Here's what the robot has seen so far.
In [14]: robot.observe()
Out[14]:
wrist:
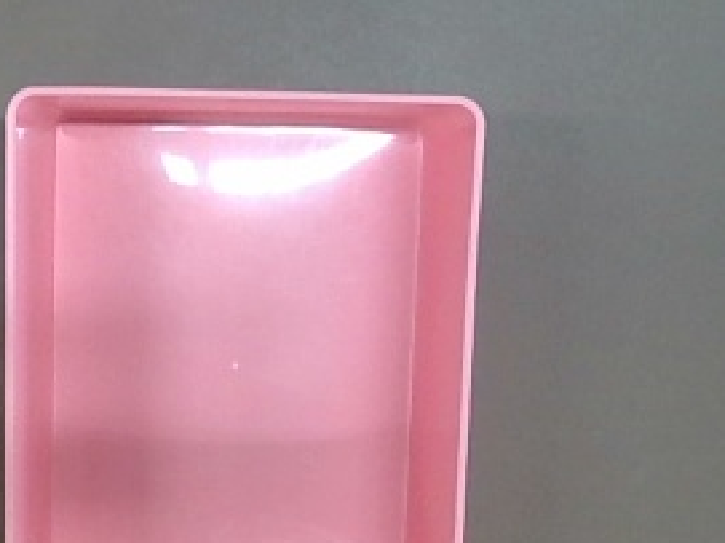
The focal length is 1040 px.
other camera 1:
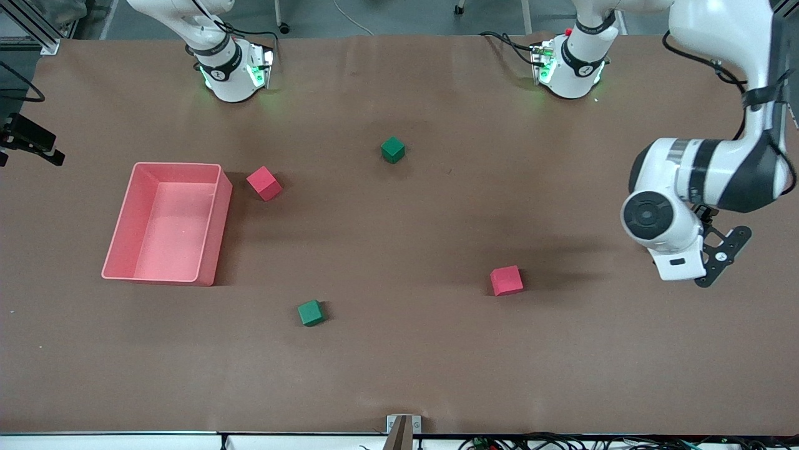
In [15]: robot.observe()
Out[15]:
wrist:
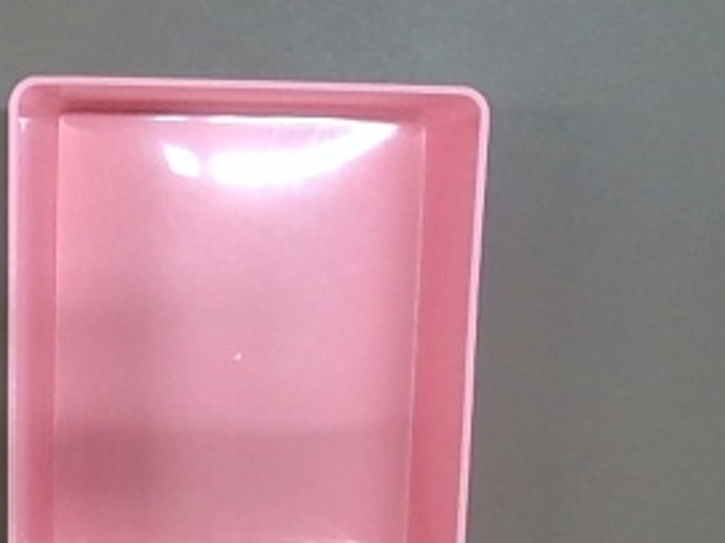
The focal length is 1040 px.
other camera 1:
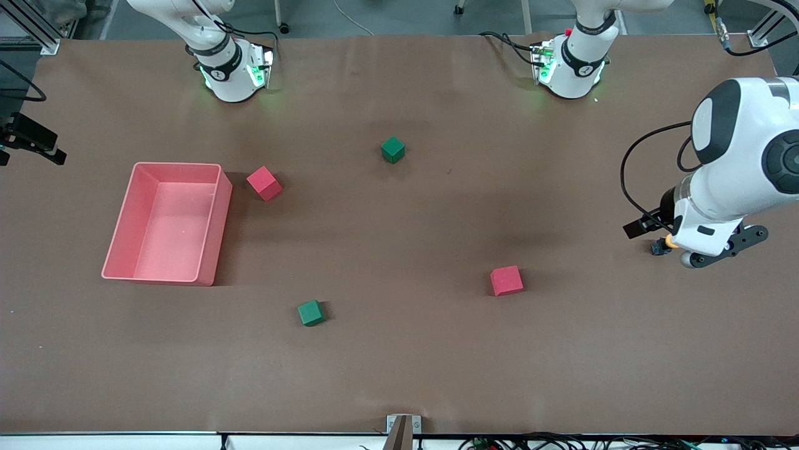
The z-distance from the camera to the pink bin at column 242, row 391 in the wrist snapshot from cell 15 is 0.630 m.
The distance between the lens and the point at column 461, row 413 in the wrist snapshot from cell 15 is 0.556 m.
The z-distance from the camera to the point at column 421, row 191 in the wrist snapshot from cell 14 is 0.631 m.
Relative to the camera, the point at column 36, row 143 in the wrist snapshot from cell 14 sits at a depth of 0.544 m.
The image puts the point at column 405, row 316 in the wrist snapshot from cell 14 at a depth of 0.639 m.
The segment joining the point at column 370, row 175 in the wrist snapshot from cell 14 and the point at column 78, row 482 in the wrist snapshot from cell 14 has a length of 0.259 m.
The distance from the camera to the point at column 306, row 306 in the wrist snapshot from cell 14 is 0.630 m.
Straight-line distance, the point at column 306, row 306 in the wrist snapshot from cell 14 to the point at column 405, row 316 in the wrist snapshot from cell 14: 0.060 m.
